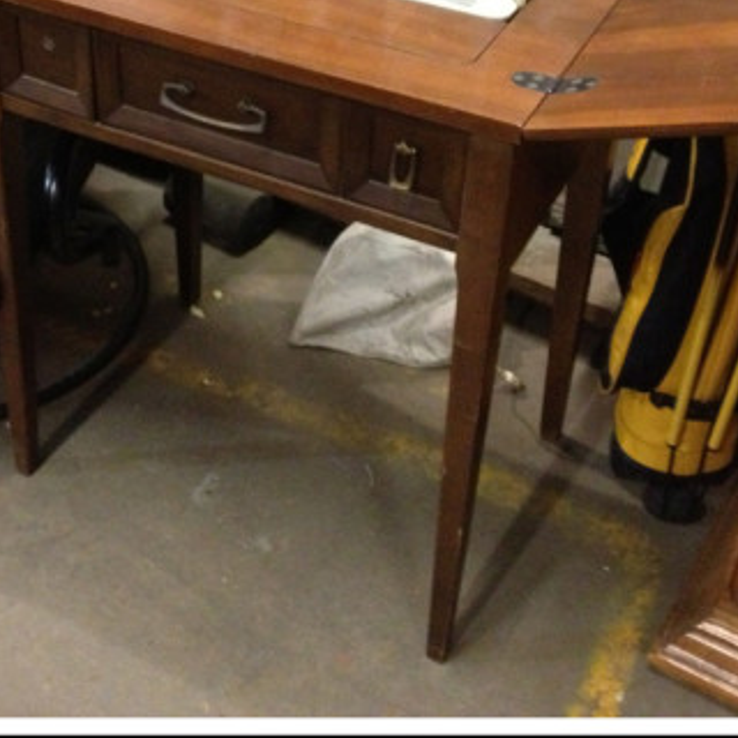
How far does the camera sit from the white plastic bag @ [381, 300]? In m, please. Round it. 2.3 metres
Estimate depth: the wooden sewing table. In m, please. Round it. 1.6 metres
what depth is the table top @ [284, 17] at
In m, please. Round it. 1.6 metres
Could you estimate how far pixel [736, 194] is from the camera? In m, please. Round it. 1.9 metres
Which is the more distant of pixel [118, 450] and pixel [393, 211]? Pixel [118, 450]
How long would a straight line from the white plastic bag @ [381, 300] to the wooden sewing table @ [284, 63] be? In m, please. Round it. 0.8 metres
